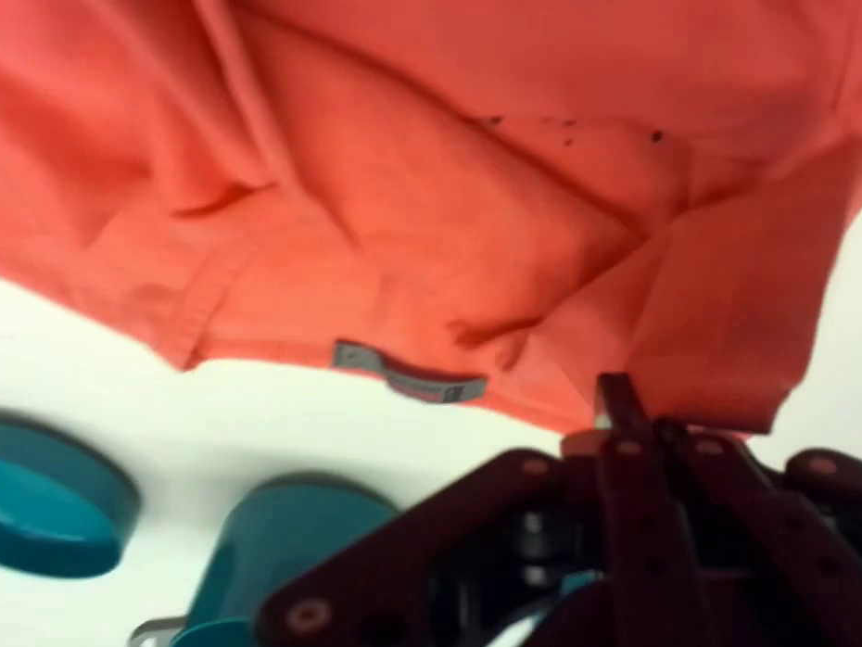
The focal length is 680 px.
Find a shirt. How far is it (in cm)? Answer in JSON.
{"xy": [421, 186], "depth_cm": 21.7}
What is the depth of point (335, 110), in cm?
20.0
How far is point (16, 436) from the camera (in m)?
0.334
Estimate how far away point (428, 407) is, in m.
0.314
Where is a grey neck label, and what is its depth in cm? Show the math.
Pixel: (407, 374)
Edge pixels: (331, 356), (480, 397)
Size in pixels = √((480 − 331)² + (397 − 356)²) = 155 px
Real size ≈ 6.5 cm
Depth = focal length × real size / size in pixels = 680 × 6.5 / 155 = 28.5 cm
